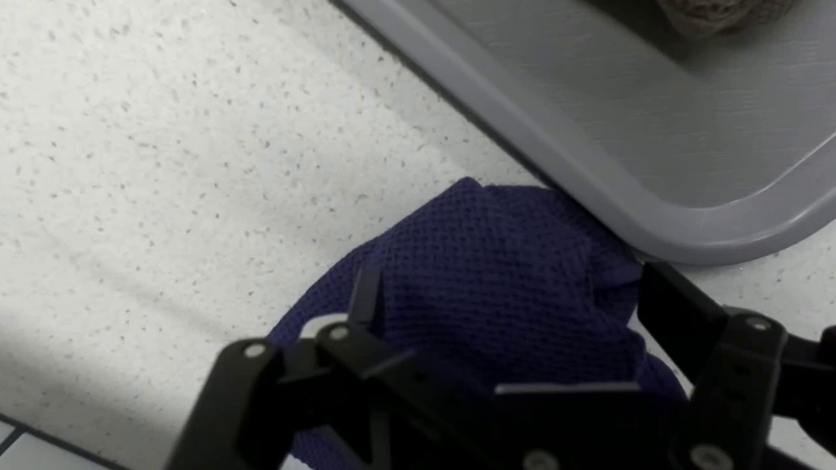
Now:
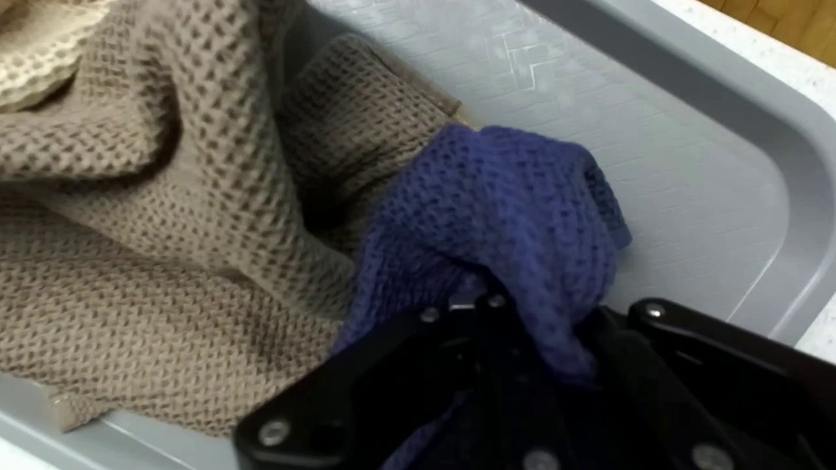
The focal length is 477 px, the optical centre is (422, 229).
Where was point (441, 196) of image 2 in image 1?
moved
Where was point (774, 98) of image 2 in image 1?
out of view
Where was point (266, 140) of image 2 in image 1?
moved
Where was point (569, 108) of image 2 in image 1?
out of view
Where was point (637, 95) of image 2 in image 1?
out of view
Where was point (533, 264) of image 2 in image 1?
moved
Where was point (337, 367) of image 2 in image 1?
on the gripper
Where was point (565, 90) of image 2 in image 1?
out of view
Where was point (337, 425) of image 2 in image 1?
on the gripper
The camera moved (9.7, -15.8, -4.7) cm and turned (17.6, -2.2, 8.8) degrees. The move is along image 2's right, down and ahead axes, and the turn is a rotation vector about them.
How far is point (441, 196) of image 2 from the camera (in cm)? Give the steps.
In image 1: it moved, so can't triangulate
Depth: about 13.9 cm
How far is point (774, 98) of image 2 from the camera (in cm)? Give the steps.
In image 1: out of view, so can't triangulate
Depth: about 18.6 cm
